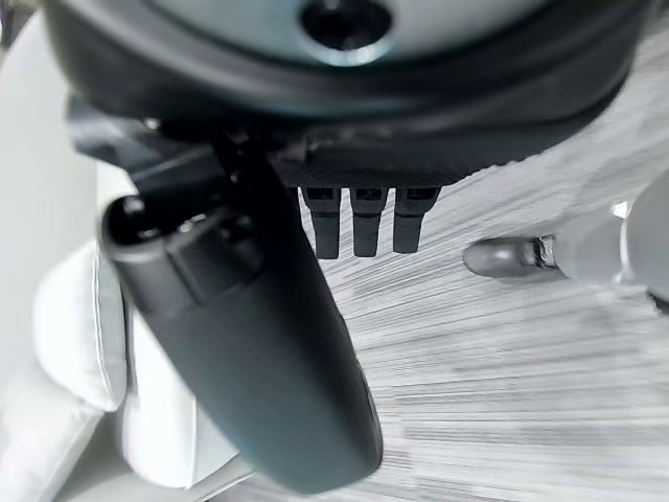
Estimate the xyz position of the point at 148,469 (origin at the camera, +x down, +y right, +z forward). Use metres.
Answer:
(0.539, -0.484, 0.823)

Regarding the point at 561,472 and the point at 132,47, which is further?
the point at 561,472

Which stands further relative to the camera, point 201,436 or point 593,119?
point 201,436

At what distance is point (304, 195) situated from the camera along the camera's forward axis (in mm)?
140

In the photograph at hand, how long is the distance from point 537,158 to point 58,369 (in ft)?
3.940

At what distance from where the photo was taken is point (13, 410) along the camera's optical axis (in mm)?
834

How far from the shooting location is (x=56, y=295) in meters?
0.794

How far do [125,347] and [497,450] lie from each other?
2.977 feet

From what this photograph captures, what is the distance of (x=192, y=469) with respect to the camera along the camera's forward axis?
0.806m

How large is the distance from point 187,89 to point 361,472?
0.264ft

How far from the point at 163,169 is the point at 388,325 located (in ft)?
2.488

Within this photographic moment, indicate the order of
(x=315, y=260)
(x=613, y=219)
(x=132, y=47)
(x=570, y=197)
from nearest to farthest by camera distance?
(x=132, y=47), (x=315, y=260), (x=613, y=219), (x=570, y=197)

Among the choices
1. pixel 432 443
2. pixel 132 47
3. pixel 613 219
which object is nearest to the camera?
pixel 132 47

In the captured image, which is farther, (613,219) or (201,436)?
(201,436)

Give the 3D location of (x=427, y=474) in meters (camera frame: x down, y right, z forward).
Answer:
(0.475, 0.208, 0.710)

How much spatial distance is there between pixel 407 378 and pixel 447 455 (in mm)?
171

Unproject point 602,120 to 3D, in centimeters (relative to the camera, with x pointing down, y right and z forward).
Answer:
(-22.3, 42.2, 49.4)

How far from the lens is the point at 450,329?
662 millimetres

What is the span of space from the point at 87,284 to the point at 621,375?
3.630 ft

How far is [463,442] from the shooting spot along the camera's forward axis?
65.1 cm

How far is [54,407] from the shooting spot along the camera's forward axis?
81.1 centimetres

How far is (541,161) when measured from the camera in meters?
0.546

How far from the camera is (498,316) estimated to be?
0.598 m
